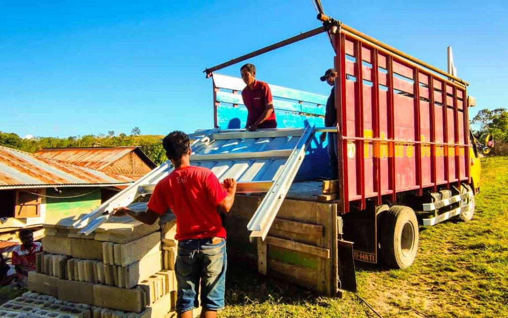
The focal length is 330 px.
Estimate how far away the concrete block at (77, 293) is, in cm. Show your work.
Edges: (57, 289), (93, 294)
Physical span ≈ 35.0 cm
Span in the image = √((93 − 57)² + (294 − 289)²) = 36 px
Distance = focal length × physical span / span in the image = 330 × 35.0 / 36 = 320.8 cm
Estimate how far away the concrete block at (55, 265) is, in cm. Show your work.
Edges: (55, 255), (55, 275)
Physical span ≈ 20.6 cm
Span in the image = 275 − 255 = 20 px
Distance = focal length × physical span / span in the image = 330 × 20.6 / 20 = 339.9 cm
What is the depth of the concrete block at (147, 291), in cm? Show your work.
Edges: (144, 280), (152, 302)
Physical span ≈ 21.8 cm
Span in the image = √((152 − 144)² + (302 − 280)²) = 23 px
Distance = focal length × physical span / span in the image = 330 × 21.8 / 23 = 312.8 cm
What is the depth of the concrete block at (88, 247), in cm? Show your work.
Edges: (70, 247), (102, 250)
Physical span ≈ 31.1 cm
Span in the image = √((102 − 70)² + (250 − 247)²) = 32 px
Distance = focal length × physical span / span in the image = 330 × 31.1 / 32 = 320.7 cm
